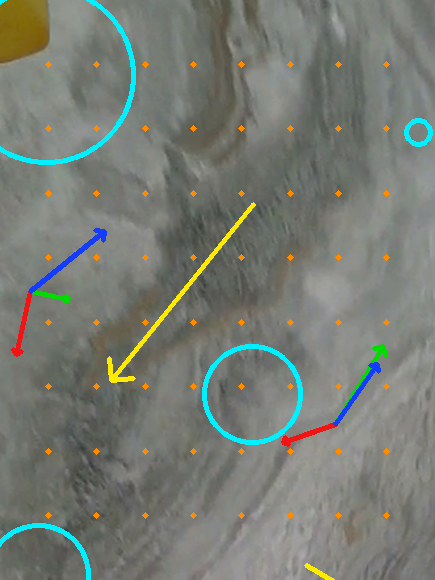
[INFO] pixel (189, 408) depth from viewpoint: 161 mm
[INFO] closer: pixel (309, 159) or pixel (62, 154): pixel (62, 154)
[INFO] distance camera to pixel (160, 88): 167 mm
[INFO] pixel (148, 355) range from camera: 158 mm
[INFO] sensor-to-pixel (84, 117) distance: 158 mm
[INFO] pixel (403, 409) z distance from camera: 190 mm
